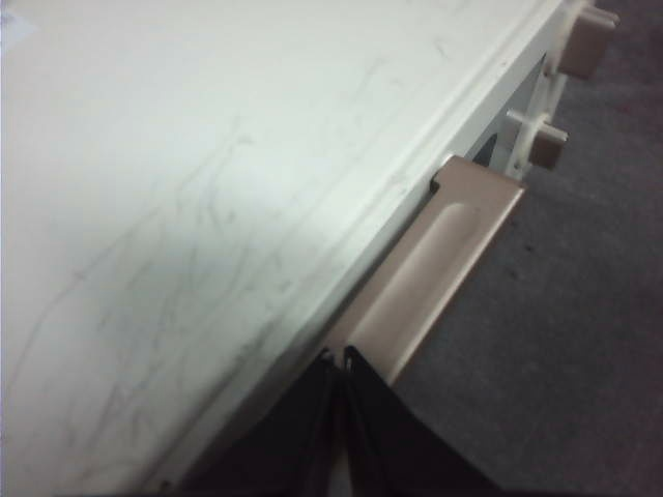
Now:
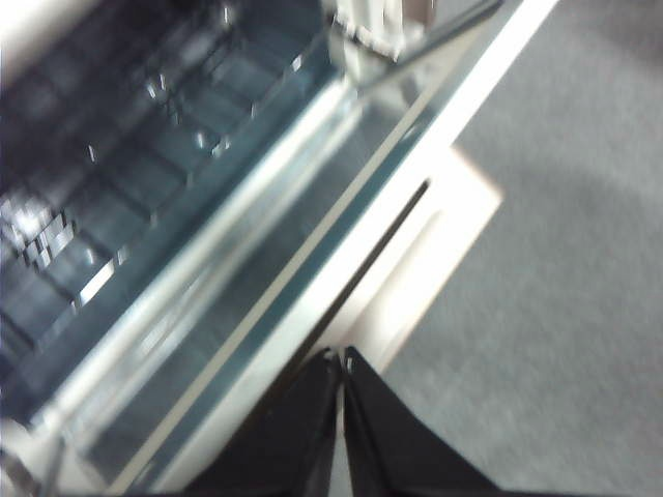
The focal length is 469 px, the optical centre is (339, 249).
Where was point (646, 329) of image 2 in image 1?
out of view
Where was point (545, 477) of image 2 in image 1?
out of view
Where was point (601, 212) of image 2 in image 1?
out of view
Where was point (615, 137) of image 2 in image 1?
out of view
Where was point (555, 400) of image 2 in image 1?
out of view
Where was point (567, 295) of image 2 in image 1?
out of view
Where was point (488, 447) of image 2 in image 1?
out of view
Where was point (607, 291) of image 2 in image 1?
out of view
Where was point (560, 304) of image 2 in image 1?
out of view
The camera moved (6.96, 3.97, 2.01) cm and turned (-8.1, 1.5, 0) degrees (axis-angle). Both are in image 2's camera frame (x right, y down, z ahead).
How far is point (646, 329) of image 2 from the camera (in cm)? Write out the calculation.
Same point in image 1: out of view, so can't triangulate
Depth by eye ≈ 26.1 cm
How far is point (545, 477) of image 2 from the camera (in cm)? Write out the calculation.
Same point in image 1: out of view, so can't triangulate
Depth by eye ≈ 24.2 cm
